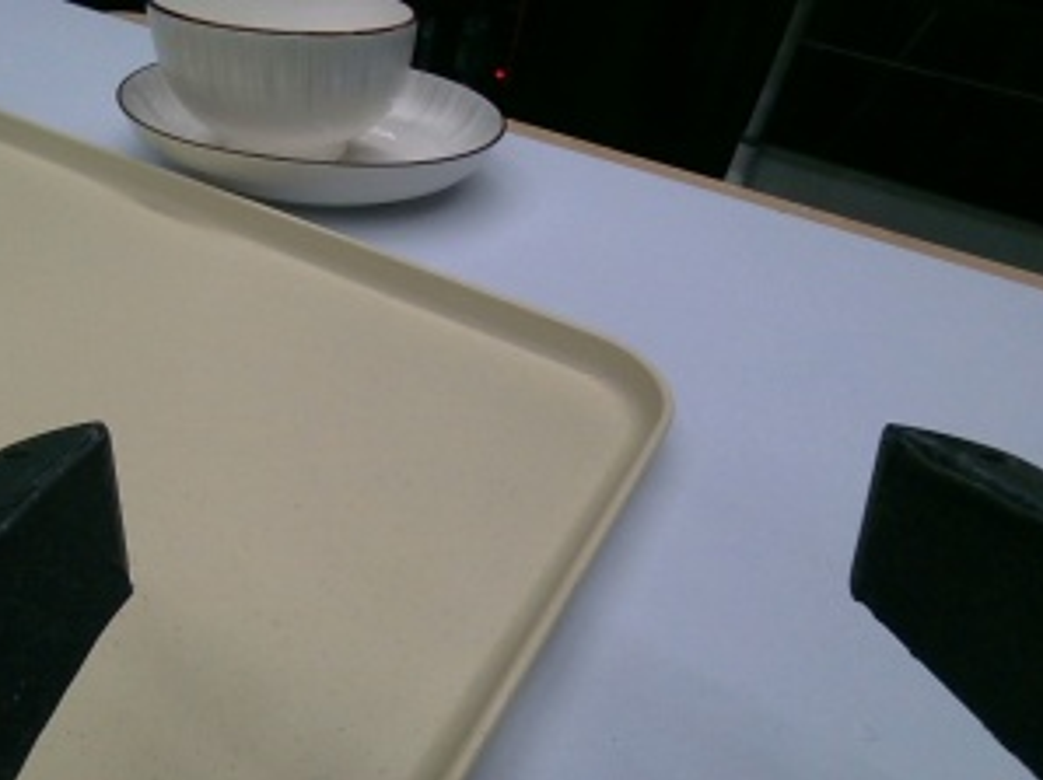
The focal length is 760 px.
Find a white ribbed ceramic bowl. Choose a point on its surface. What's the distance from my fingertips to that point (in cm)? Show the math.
Where the fingertips would meet: at (478, 463), depth ≈ 11.2 cm
White ribbed ceramic bowl: at (281, 71), depth ≈ 29.2 cm
Forward = object depth - fingertip depth = 29.2 - 11.2 = 18.0 cm
Right of the fingertips ≈ -6.2 cm
Down from the fingertips ≈ -14.0 cm
Straight-line distance = √(forward² + right² + down²) = √(18.0² + (-6.2)² + (-14.0)²) = 23.6 cm
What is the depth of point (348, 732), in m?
0.141
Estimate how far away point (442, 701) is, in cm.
14.8
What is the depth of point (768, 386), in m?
0.259
